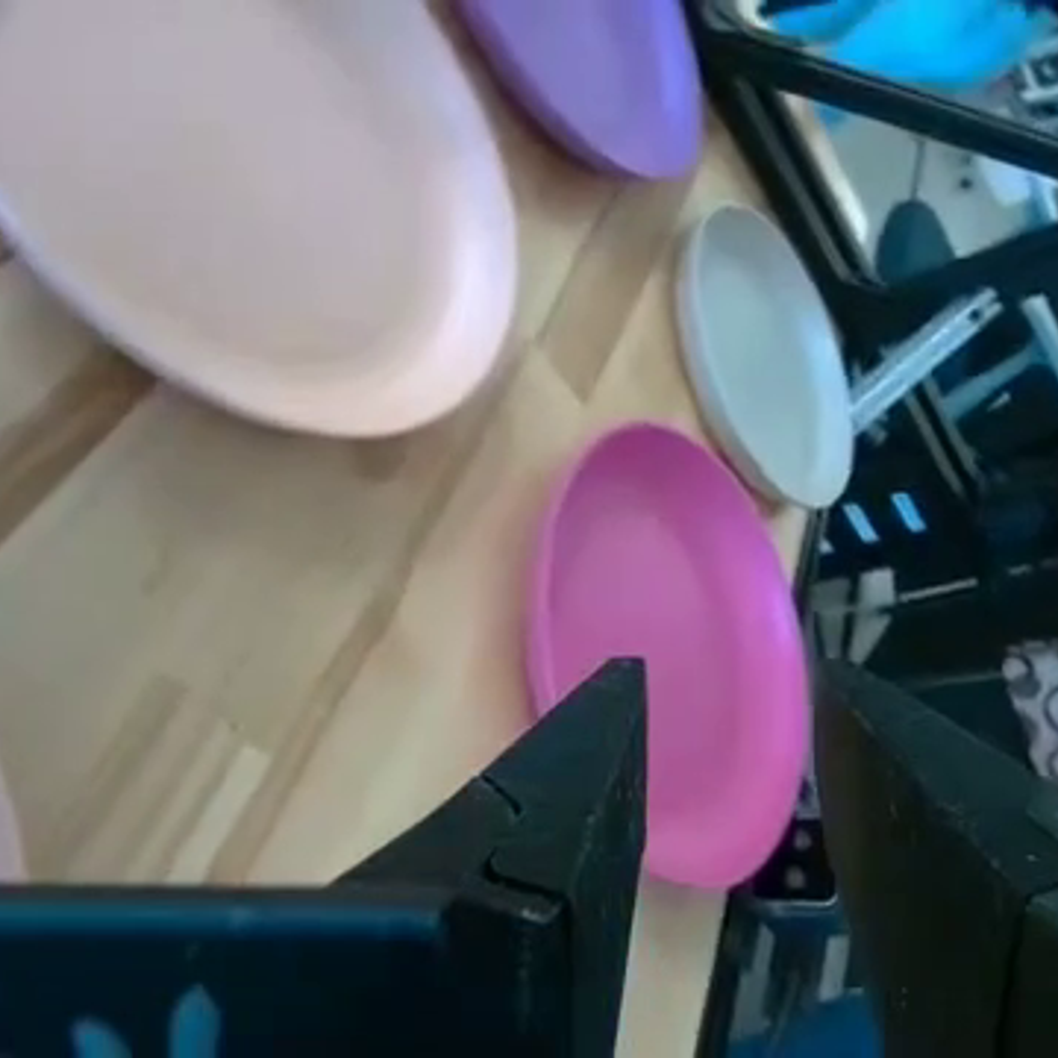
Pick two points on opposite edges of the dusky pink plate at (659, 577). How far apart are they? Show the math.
True span ≈ 19.2 cm
Edge pixels: (667, 430), (667, 880)
Span in the image = 880 - 430 = 450 px
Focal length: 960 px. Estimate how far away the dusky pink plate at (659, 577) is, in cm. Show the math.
Distance from the camera = focal length · true span / span in the image = 960 · 19.2 / 450 = 41.0 cm
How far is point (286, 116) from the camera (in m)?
0.32
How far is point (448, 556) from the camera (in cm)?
33.9
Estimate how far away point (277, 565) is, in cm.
28.2
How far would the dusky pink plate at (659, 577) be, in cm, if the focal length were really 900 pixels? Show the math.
Distance from the camera = focal length · true span / span in the image = 900 · 19.2 / 450 = 38.4 cm
